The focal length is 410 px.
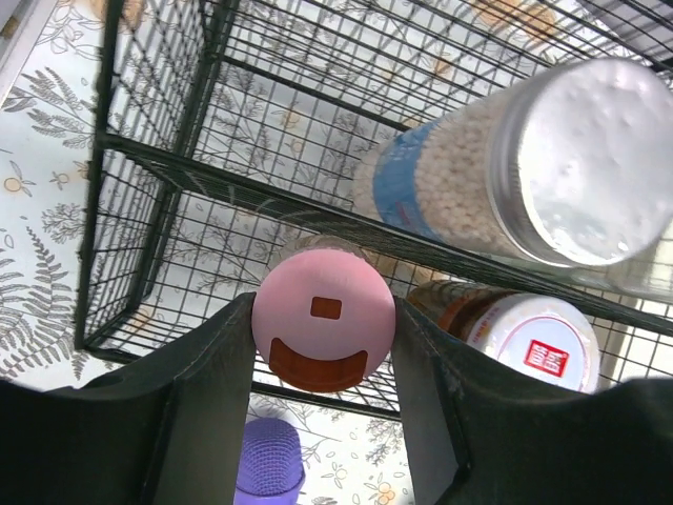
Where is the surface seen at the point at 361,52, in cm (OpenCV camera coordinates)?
(2.2, -13.9, 28.0)

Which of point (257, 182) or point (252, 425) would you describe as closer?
point (257, 182)

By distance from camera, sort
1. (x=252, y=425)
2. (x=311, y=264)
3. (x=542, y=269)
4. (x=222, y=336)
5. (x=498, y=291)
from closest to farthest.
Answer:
(x=222, y=336) < (x=311, y=264) < (x=542, y=269) < (x=498, y=291) < (x=252, y=425)

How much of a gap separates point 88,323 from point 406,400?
0.123 meters

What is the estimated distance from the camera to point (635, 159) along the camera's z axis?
0.364 feet

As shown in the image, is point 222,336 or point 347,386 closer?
point 222,336

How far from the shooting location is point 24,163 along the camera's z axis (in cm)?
24.3

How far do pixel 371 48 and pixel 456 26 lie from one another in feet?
0.231

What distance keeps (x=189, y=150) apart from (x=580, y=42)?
0.987 ft

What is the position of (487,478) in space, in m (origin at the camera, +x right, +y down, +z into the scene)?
(0.024, 0.034, 0.063)

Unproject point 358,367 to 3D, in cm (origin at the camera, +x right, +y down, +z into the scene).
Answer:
(0.9, 3.5, 13.1)

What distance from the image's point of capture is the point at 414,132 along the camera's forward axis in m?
0.179

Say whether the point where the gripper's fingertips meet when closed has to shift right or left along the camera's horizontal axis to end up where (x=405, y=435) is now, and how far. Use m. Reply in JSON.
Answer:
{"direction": "right", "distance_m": 0.024}

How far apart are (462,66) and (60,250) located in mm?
296

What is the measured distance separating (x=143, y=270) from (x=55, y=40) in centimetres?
14.9

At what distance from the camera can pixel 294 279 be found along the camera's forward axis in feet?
0.411

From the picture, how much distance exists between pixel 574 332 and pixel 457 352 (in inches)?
4.50

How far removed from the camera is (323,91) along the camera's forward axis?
0.276 meters

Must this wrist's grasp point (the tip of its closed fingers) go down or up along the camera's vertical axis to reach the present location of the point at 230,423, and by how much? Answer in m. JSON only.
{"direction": "down", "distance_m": 0.026}

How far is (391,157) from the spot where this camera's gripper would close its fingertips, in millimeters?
81

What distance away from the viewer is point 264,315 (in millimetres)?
128

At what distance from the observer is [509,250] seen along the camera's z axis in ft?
0.417

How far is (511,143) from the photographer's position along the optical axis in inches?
4.19

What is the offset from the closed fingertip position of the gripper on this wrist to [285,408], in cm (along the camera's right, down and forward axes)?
(-2.8, 8.8, 13.7)

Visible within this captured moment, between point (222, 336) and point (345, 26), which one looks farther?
point (345, 26)

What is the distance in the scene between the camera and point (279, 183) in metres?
0.273

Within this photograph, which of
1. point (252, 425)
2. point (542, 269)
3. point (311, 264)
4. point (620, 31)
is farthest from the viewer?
point (620, 31)
